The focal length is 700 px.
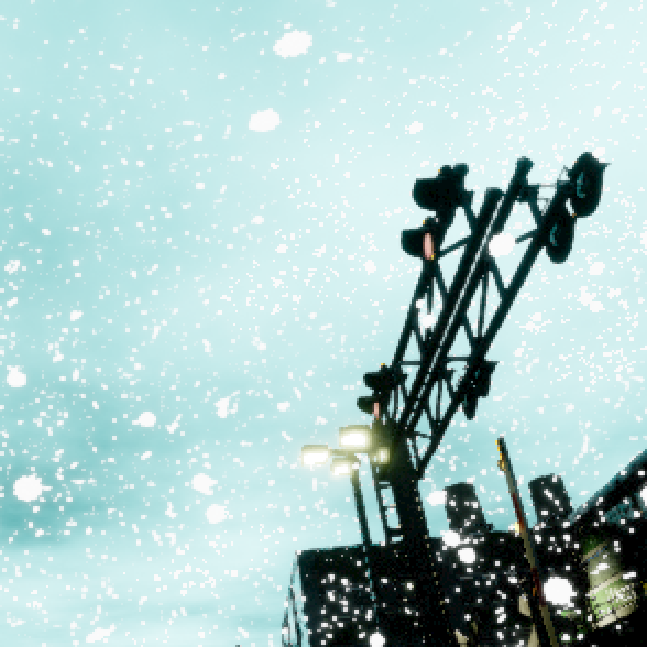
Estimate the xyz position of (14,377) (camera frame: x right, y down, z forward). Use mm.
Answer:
(-2223, 415, 4757)

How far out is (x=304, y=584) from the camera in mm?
39644

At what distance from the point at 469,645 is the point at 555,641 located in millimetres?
1897

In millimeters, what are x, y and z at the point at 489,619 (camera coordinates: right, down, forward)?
(9175, 17167, 39848)

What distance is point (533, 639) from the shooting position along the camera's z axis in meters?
12.1

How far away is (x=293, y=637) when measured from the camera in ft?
164

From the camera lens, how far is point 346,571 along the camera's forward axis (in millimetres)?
40580

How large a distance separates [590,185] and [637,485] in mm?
29234

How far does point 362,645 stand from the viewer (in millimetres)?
38187

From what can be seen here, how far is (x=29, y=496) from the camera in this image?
330cm

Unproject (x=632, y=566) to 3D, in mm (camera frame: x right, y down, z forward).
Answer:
(15281, 12660, 36676)

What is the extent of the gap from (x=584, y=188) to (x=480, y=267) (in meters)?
2.23

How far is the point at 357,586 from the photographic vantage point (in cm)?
4013

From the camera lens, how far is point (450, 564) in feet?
135

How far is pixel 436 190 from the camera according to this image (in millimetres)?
8561
